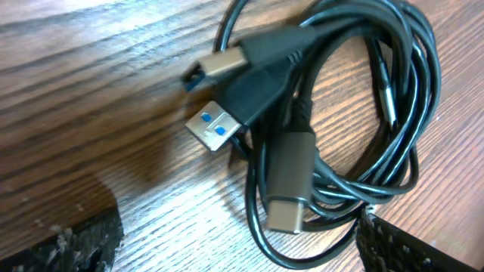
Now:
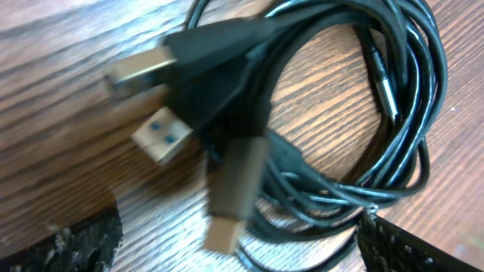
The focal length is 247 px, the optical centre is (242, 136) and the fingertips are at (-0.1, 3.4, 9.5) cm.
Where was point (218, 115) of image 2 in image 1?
[265, 111]
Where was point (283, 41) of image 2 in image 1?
[314, 47]
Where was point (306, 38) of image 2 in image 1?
[335, 47]
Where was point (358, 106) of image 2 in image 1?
[362, 110]
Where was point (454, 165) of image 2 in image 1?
[435, 169]
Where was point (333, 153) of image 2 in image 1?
[338, 152]
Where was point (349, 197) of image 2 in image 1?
[354, 192]
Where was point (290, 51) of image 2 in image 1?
[322, 57]
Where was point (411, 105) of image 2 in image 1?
[408, 112]
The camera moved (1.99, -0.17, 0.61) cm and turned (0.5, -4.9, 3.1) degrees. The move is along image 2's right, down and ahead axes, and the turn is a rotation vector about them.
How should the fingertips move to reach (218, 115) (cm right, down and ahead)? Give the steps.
In image 1: (265, 111)
Lens distortion: small
Without the rotation = (265, 111) rotated by (-0.5, 4.9, -3.1) degrees = (285, 111)
Parallax in x = 285 - 218 = 67 px
Pixels from centre = 285 - 242 = 43 px
Depth = (focal length × move right - pixels from centre × move ahead) / parallax = (247 × 1.99 - 43 × 0.61) / 67 = (491.53 - 26.23) / 67 = 465.3 / 67 = 6.9 cm
Right of the camera = (x - centre x) × depth / focal length = (218 - 242) × 6.9 / 247 = -0.7 cm
Down from the camera = (y - centre y) × depth / focal length = (115 - 136) × 6.9 / 247 = -0.6 cm
Offset = (right, down, depth) - fingertips = (-0.7, -0.6, 6.9) - (-0.1, 3.4, 9.5) = (-0.6, -4.0, -2.6) cm
If I closed now, would that point be between the fingertips? no
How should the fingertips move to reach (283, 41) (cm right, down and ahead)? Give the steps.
In image 1: (314, 47)
Lens distortion: small
Without the rotation = (314, 47) rotated by (-0.5, 4.9, -3.1) degrees = (332, 43)
Parallax in x = 332 - 283 = 49 px
Pixels from centre = 332 - 242 = 90 px
Depth = (focal length × move right - pixels from centre × move ahead) / parallax = (247 × 1.99 - 90 × 0.61) / 49 = (491.53 - 54.9) / 49 = 436.63 / 49 = 8.9 cm
Right of the camera = (x - centre x) × depth / focal length = (283 - 242) × 8.9 / 247 = 1.5 cm
Down from the camera = (y - centre y) × depth / focal length = (41 - 136) × 8.9 / 247 = -3.4 cm
Offset = (right, down, depth) - fingertips = (1.5, -3.4, 8.9) - (-0.1, 3.4, 9.5) = (1.6, -6.8, -0.6) cm
If I closed now, would that point be between the fingertips? no
